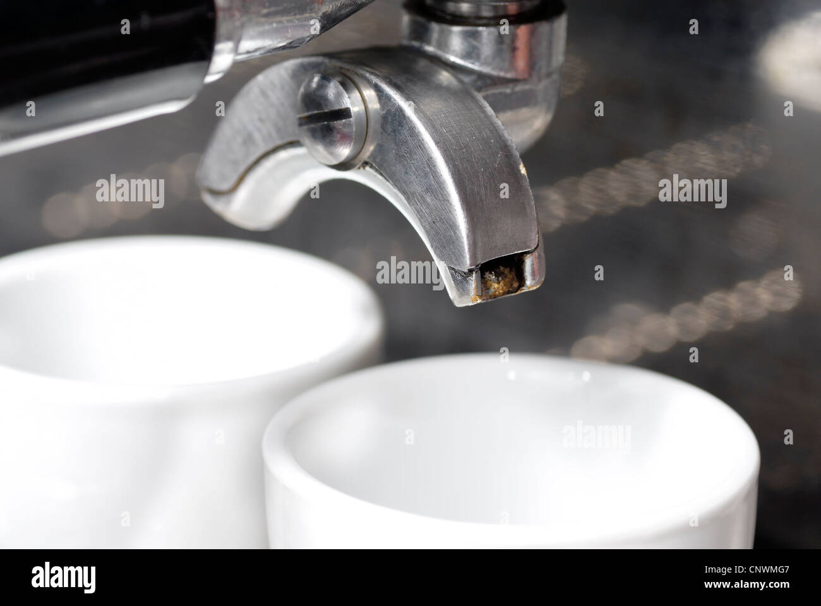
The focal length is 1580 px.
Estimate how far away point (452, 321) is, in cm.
28.1
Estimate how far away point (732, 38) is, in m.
0.225
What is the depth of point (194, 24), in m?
0.174
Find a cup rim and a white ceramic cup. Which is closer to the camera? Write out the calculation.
Cup rim: at (487, 529), depth ~ 18.7 cm
White ceramic cup: at (509, 457), depth ~ 23.6 cm
Compare the depths: 18.7 < 23.6
Closer to the camera: cup rim
